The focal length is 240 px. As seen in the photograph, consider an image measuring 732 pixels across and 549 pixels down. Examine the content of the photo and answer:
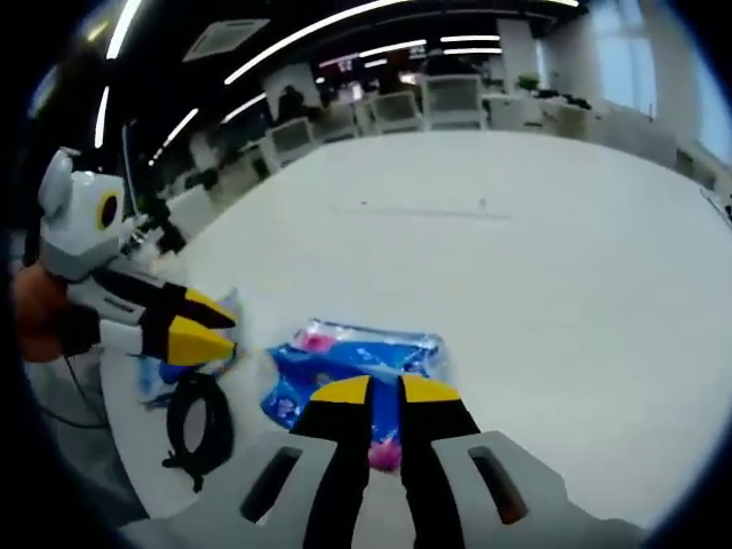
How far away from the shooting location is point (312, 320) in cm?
23.6

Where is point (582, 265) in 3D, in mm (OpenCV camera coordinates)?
(230, -4, 197)

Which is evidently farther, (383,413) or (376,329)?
(376,329)

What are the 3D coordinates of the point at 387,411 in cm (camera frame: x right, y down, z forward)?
(0.7, 9.6, 14.4)

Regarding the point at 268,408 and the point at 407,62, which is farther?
the point at 407,62

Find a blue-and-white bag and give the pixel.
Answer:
(169, 373)

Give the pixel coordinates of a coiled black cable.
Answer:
(197,421)

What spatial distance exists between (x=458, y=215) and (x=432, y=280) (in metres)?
0.129

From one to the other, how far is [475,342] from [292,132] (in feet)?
8.070

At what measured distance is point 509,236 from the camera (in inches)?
10.29

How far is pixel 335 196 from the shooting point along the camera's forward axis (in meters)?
0.467

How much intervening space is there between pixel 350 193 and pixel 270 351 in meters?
0.356

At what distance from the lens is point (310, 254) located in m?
0.328

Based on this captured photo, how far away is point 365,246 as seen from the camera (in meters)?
0.312

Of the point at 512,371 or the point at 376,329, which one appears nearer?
the point at 512,371

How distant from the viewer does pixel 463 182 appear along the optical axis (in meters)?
0.393

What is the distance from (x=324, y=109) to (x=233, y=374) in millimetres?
3015

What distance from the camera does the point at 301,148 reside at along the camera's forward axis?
6.968 ft

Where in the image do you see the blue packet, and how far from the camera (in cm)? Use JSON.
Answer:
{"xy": [343, 357], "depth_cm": 17.3}

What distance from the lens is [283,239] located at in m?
0.384
